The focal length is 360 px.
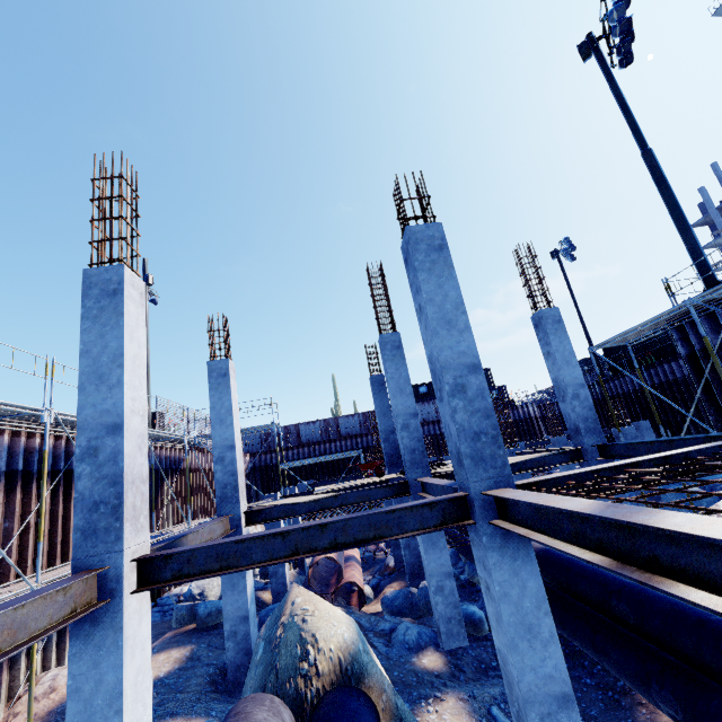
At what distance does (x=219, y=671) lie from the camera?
8.95 metres

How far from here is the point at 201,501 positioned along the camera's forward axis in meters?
21.2

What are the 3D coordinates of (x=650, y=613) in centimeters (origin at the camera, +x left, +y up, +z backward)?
(-418, -364, -521)

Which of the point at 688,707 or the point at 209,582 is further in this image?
the point at 209,582

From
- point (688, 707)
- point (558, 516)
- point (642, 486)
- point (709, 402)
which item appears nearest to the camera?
point (558, 516)

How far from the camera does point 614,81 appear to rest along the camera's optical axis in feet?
43.3

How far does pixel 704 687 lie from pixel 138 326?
8949 mm

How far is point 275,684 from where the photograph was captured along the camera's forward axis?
527cm

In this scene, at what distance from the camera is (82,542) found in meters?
4.42

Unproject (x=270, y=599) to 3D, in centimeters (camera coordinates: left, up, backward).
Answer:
(337, -887, -1341)

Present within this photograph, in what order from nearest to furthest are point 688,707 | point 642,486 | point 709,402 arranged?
point 642,486, point 688,707, point 709,402

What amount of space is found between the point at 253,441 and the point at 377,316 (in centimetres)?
2888

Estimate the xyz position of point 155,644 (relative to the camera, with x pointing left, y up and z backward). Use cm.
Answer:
(634, -873, -1111)

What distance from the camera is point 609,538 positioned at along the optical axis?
266cm

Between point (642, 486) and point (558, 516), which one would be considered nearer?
point (558, 516)

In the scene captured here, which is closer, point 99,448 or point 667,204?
point 99,448

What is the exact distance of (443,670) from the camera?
28.0ft

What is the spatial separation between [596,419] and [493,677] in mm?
6960

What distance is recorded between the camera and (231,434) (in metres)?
9.70

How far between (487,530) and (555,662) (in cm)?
157

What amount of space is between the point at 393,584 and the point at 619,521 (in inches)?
653

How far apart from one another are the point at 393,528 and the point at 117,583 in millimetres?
3400

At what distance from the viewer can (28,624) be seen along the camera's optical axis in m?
3.37
